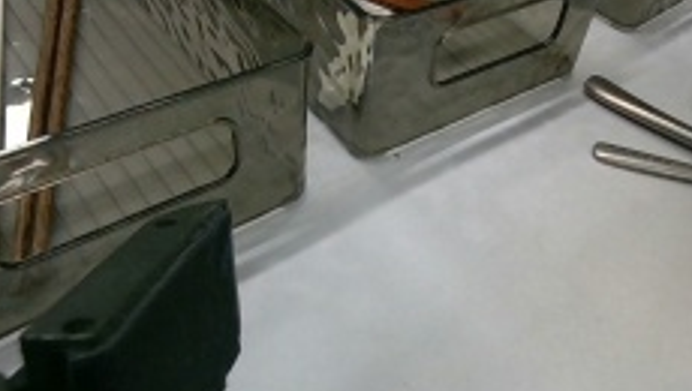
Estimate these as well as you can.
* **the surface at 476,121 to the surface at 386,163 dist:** 6 centimeters
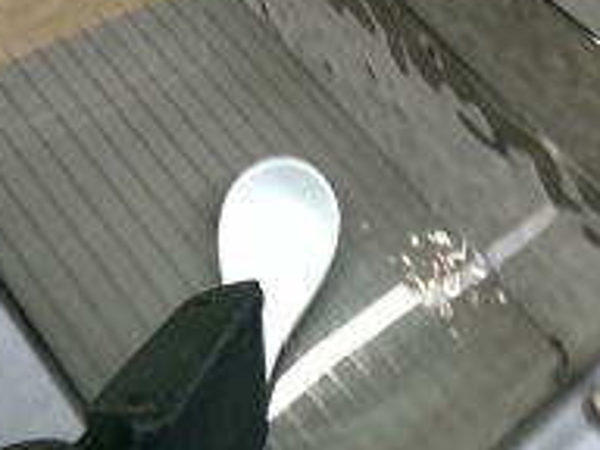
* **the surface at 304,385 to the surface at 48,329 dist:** 9 centimeters
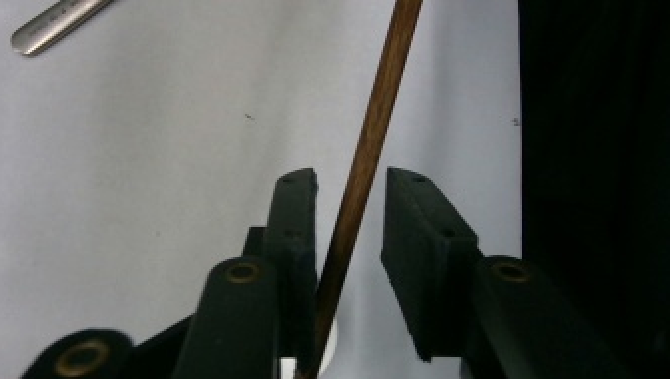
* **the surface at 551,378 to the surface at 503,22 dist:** 16 centimeters
